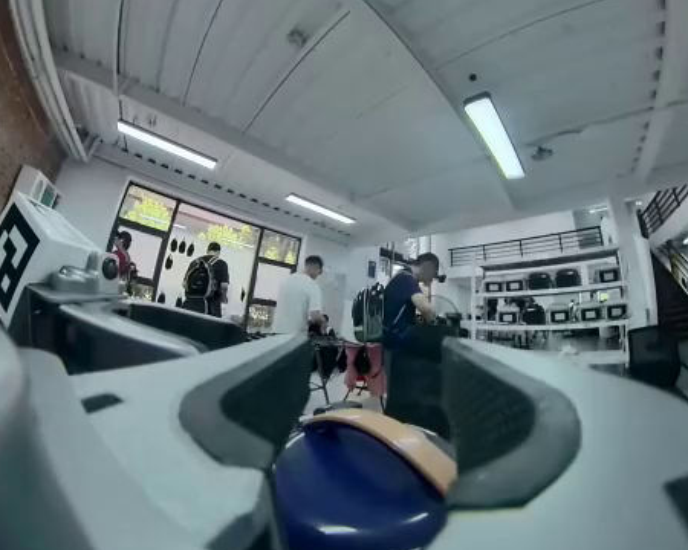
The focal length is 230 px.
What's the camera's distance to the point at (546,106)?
1.129 m.
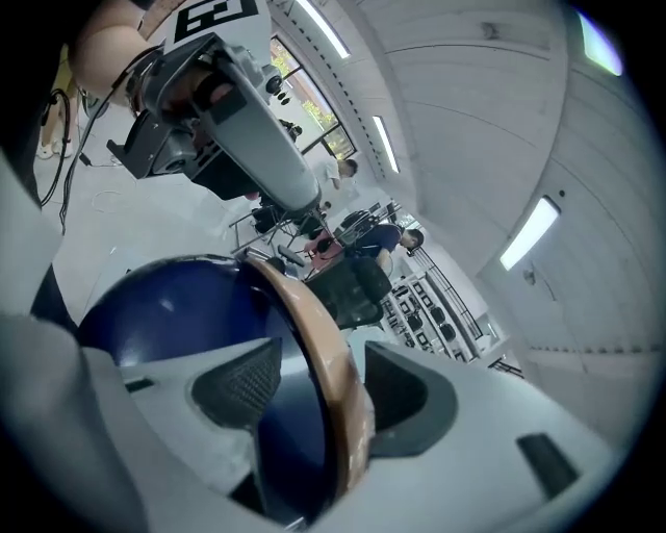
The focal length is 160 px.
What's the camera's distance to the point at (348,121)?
2.893 m.
